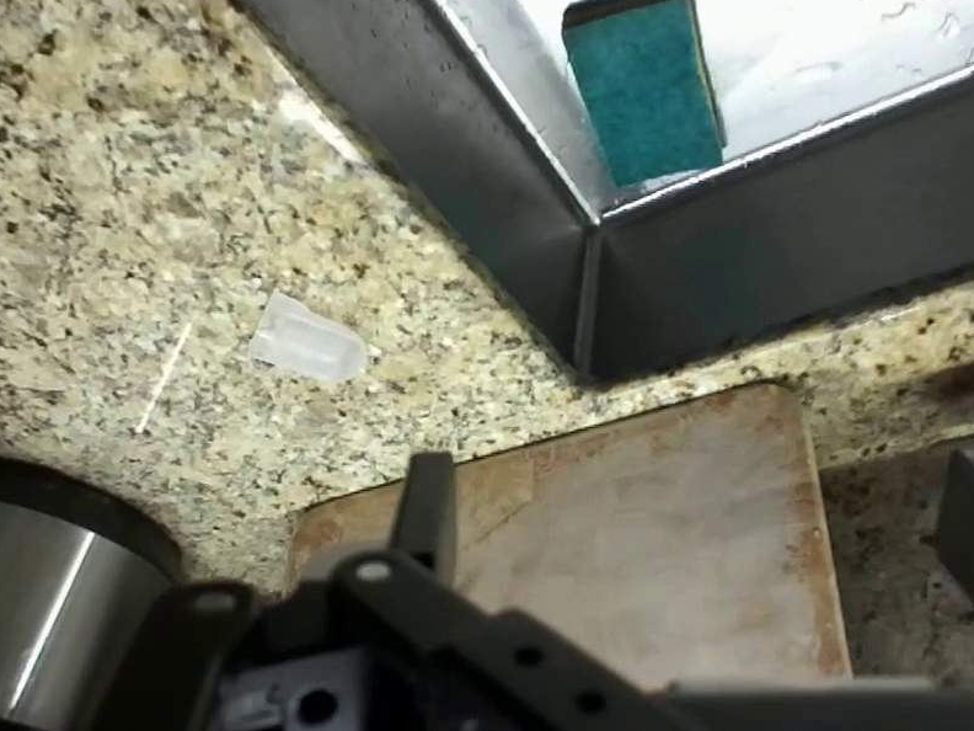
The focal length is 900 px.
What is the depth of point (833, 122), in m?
0.546
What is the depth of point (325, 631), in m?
0.111
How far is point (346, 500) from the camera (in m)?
0.645
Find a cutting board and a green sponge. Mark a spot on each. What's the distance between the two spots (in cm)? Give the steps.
Cutting board: pixel (640, 526), depth ≈ 50.2 cm
Green sponge: pixel (629, 30), depth ≈ 49.4 cm
Offset in the image plane ≈ 27.3 cm
Depth offset = 50.2 - 49.4 = 0.8 cm
Total distance = √(offset in the image plane² + depth offset²) = √(27.3² + 0.8²) = 27.3 cm
